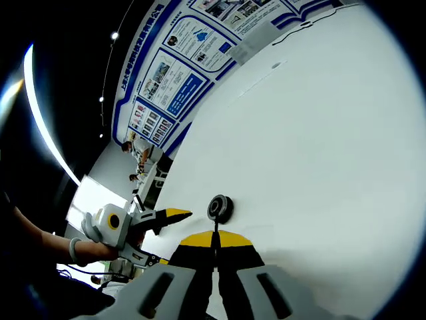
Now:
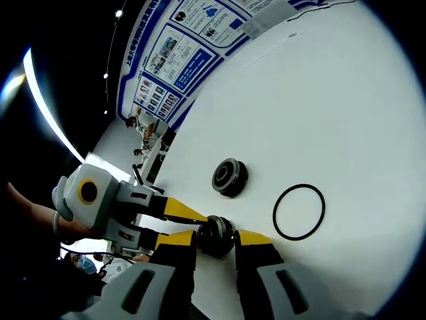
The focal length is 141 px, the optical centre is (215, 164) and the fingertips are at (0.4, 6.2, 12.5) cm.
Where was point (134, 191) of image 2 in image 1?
[142, 215]
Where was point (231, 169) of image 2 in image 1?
[220, 203]
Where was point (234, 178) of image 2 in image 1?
[223, 210]
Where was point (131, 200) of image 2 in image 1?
[141, 220]
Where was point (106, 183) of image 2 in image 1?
[124, 215]
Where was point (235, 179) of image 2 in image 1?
[224, 211]
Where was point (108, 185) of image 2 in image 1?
[125, 216]
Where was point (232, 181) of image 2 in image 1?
[222, 212]
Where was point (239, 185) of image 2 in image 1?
[227, 214]
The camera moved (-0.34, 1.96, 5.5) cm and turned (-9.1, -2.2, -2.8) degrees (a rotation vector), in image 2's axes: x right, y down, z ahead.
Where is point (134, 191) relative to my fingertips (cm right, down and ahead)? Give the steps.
Same point in image 1: (142, 215)
Lens distortion: too large to triangulate
Depth ≈ 15.4 cm
Right of the camera ≈ -10.1 cm
Down from the camera ≈ 3.4 cm
Offset = (right, down, depth) - fingertips = (-10.1, 3.4, 15.4) - (0.4, 6.2, 12.5) = (-10.5, -2.8, 2.9) cm
Between the fingers? no
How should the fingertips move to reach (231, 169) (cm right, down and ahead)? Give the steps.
Same point in image 1: (220, 203)
Lens distortion: too large to triangulate
Depth ≈ 15.3 cm
Right of the camera = (x - centre x) · depth / focal length = (231 - 215) · 15.3 / 141 = 1.7 cm
Down from the camera = (y - centre y) · depth / focal length = (169 - 164) · 15.3 / 141 = 0.5 cm
Offset = (right, down, depth) - fingertips = (1.7, 0.5, 15.3) - (0.4, 6.2, 12.5) = (1.3, -5.7, 2.8) cm
Between the fingers? no
